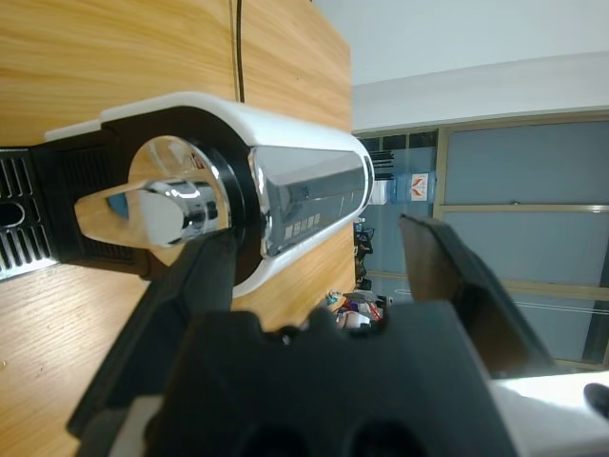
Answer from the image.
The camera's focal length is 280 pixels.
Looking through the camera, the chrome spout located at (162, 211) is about 11.6 cm away.
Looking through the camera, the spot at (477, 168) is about 197.3 cm away.
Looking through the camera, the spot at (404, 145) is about 206.9 cm away.
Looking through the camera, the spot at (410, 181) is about 211.0 cm away.
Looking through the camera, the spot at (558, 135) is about 176.7 cm away.
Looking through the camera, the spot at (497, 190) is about 195.5 cm away.
